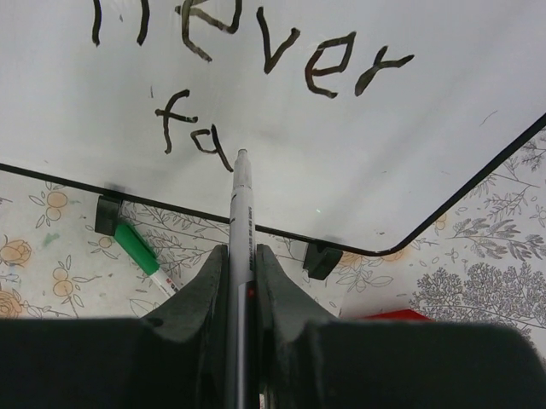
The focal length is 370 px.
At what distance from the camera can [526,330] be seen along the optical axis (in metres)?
0.350

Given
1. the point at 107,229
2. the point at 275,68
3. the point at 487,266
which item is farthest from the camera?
the point at 487,266

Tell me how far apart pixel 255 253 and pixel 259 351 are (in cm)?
4.7

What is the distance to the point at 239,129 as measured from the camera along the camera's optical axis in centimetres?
19.4

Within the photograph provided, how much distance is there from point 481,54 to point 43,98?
0.207 m

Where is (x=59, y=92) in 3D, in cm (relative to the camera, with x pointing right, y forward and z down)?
(-10.7, 17.6, -5.6)

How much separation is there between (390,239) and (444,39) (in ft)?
0.467

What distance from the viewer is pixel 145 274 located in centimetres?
25.6

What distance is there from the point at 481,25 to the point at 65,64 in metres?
0.182

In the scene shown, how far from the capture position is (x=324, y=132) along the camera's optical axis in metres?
0.196

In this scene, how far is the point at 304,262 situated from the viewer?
0.287m

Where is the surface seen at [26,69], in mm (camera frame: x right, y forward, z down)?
(-117, 166, -65)

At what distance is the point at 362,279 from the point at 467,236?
0.104 m

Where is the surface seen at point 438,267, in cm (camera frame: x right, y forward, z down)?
(14.0, 32.2, 5.3)

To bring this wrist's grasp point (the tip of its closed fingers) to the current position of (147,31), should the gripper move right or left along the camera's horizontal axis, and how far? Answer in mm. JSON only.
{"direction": "left", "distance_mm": 42}

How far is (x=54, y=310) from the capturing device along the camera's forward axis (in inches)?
9.44

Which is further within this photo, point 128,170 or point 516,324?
point 516,324

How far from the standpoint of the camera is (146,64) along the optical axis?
0.543 ft

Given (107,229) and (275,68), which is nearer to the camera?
(275,68)

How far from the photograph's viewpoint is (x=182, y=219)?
0.263 meters

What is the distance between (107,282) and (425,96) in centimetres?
22.6

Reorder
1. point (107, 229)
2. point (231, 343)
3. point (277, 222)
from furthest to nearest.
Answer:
point (277, 222), point (107, 229), point (231, 343)

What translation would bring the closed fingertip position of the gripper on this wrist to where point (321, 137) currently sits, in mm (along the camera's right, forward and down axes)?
(38, 50, -55)

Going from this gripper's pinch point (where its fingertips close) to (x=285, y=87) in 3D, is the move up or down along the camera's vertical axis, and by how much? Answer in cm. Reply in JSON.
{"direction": "up", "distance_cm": 7.5}

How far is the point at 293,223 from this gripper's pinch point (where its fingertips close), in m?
0.108

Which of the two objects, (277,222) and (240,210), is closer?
(240,210)

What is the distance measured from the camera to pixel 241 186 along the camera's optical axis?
0.518 feet
